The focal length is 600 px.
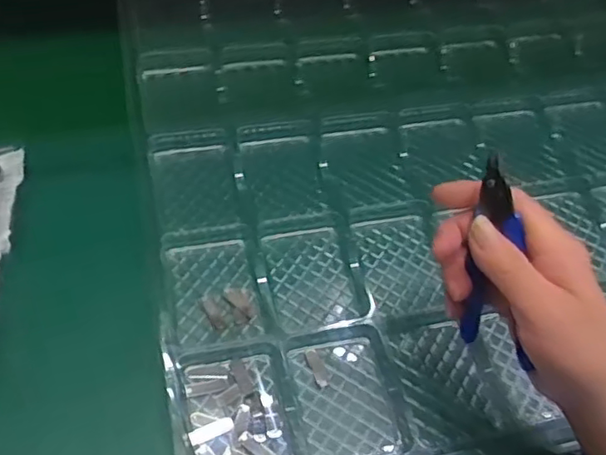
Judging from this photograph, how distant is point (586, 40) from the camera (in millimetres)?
600

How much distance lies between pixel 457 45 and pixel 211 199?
28.0cm

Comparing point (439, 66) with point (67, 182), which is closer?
point (67, 182)

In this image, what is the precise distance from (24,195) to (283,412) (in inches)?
9.86

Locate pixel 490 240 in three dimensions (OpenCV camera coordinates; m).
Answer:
(0.100, 0.008, 0.324)

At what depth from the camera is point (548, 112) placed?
1.761 ft

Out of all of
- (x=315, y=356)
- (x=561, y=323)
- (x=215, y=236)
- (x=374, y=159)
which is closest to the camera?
(x=561, y=323)

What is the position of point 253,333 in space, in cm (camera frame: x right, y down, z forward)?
(-3.5, 7.6, 41.9)

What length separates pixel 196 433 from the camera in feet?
1.23

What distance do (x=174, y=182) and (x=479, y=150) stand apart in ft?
0.85

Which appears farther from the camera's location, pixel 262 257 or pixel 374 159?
pixel 374 159

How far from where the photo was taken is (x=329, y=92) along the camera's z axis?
552mm

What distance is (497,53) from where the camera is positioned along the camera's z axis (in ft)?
1.88

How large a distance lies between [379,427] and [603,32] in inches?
18.16

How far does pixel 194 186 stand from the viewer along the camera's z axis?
0.49 meters

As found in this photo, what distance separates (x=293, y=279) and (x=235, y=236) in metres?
0.06

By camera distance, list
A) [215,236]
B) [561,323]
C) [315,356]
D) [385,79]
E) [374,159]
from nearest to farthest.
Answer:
[561,323]
[315,356]
[215,236]
[374,159]
[385,79]

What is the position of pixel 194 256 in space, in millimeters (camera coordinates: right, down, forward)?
(-82, 23, 452)

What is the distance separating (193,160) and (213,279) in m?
0.12

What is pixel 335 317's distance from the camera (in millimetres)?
434

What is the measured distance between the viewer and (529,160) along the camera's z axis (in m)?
0.52

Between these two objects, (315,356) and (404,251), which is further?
(404,251)

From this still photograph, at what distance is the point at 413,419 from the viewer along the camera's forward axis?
39.3 cm
